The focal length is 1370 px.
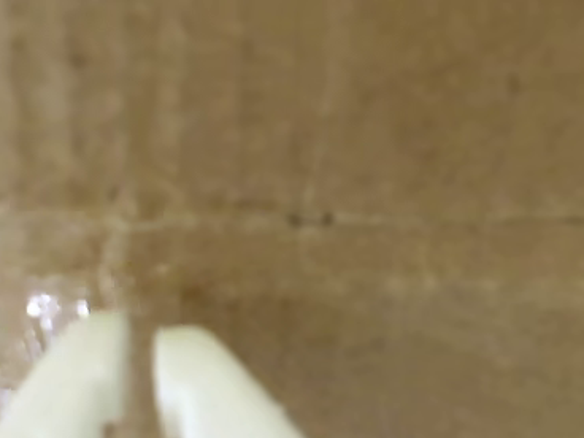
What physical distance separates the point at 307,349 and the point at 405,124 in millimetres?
18

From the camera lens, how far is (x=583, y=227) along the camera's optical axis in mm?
91

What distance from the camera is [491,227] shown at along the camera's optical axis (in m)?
0.09

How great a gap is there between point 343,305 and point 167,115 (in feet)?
0.06

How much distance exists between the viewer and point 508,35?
0.280ft

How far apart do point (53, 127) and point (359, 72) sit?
0.02 metres

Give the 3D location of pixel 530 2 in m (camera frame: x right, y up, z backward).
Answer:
(0.015, 0.014, -0.084)

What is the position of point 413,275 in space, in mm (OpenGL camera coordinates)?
(8, -4, -93)

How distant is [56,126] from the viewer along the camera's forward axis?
87mm

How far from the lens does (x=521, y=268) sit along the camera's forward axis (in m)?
0.09

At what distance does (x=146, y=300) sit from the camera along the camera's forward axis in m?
0.09

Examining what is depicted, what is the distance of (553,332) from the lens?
0.10 meters

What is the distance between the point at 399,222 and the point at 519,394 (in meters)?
0.02

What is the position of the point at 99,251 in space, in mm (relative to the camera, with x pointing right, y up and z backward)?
(-13, -2, -91)

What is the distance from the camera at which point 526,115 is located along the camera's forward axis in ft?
0.29

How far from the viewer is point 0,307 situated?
9.3 cm
